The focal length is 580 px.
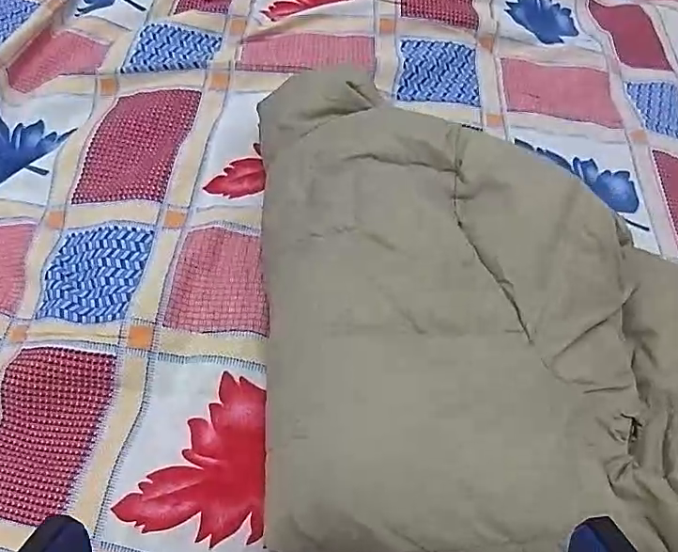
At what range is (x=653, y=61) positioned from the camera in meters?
0.68

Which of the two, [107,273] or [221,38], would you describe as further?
[221,38]

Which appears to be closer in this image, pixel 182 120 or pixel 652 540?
pixel 652 540

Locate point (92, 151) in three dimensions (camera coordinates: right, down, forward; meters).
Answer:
(-0.238, -0.127, 0.527)

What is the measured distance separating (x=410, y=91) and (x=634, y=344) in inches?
14.72

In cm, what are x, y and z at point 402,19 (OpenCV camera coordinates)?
(7.4, -30.5, 64.1)

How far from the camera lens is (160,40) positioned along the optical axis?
0.60 meters

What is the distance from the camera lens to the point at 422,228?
0.37 m

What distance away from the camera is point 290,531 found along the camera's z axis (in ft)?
1.03

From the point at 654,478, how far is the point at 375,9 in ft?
1.88

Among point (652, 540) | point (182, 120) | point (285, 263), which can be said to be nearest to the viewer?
point (652, 540)

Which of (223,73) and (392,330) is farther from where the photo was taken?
(223,73)

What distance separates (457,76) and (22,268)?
19.70 inches

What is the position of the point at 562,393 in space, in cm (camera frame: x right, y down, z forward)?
(13.4, 6.7, 32.7)

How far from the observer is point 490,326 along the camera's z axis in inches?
13.48

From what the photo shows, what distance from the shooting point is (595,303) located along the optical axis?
1.182 ft

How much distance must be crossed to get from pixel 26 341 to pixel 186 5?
1.458 feet

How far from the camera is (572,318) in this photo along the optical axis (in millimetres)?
351

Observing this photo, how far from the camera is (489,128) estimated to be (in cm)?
60.5

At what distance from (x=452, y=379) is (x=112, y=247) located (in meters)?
0.31

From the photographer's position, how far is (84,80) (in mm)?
574

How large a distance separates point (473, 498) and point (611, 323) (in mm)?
164

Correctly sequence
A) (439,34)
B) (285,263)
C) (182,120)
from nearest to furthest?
(285,263), (182,120), (439,34)
